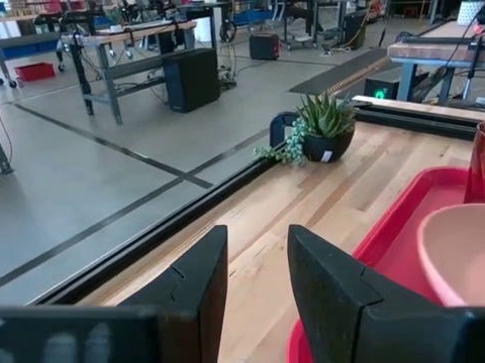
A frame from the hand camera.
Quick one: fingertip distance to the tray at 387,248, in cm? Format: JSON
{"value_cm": 34.5}
